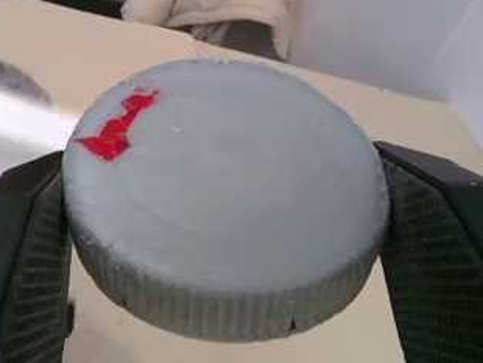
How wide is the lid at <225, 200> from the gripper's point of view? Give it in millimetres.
Something like 47 mm.

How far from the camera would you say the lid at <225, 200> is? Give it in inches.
The camera is 3 in from the lid at <225, 200>.

